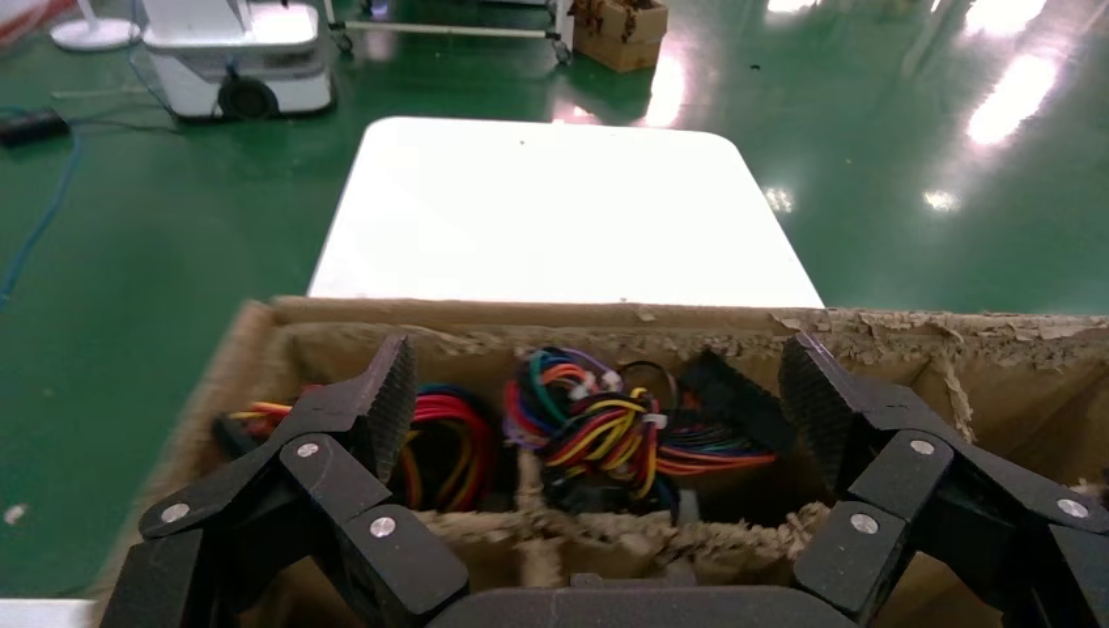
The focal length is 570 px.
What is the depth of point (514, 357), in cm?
25.1
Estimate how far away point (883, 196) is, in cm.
214.0
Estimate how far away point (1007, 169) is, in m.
2.323
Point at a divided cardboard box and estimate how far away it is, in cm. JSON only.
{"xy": [617, 29], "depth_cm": 271.8}
